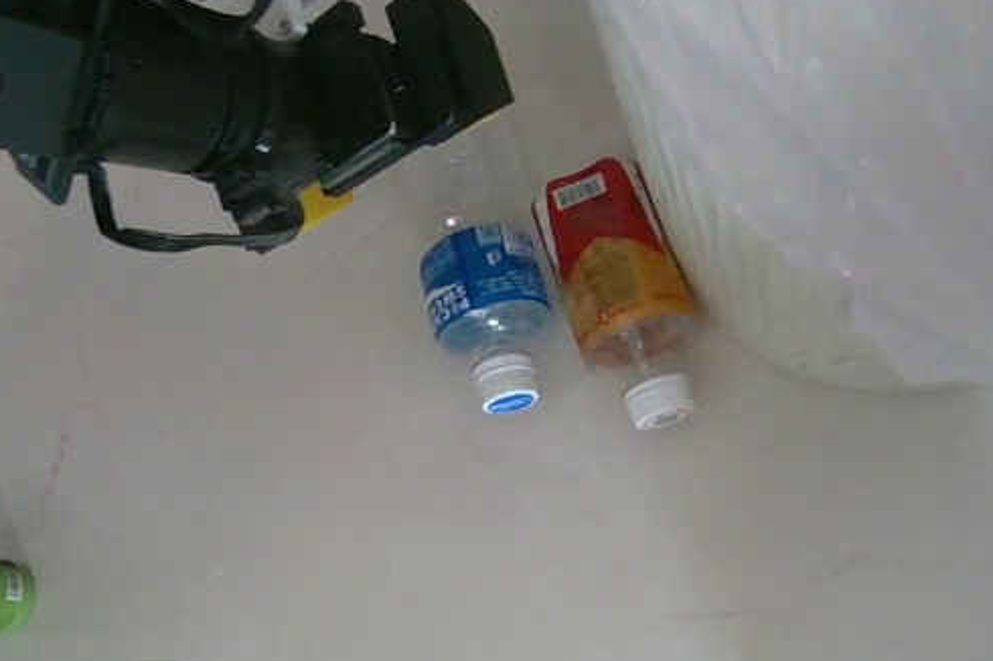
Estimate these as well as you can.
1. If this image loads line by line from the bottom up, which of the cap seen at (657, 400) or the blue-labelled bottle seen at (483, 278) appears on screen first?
The cap.
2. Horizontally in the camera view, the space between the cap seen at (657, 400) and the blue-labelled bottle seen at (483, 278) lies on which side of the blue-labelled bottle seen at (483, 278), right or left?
Right.
